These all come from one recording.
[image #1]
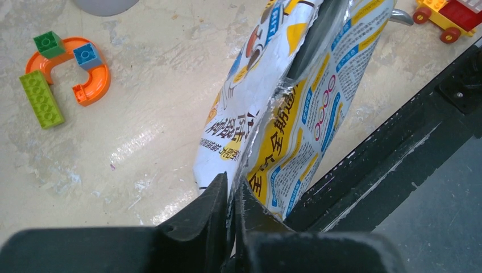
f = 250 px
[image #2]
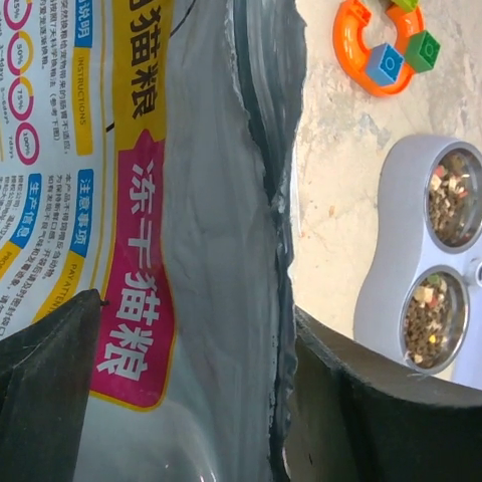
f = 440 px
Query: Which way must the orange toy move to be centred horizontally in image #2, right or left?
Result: left
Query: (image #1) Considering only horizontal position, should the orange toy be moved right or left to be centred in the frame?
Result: right
